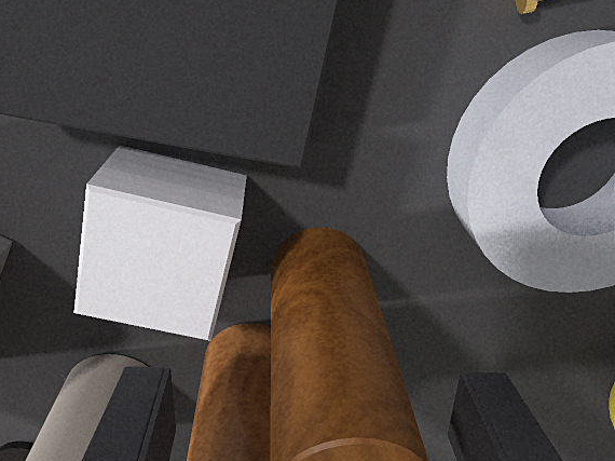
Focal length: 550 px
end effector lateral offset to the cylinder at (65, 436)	Left by 69 millimeters
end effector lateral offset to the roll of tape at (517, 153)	Right by 51 millimeters
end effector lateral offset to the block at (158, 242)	Left by 38 millimeters
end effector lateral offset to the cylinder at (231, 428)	Left by 20 millimeters
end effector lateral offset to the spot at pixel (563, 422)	Right by 99 millimeters
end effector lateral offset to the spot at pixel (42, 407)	Left by 95 millimeters
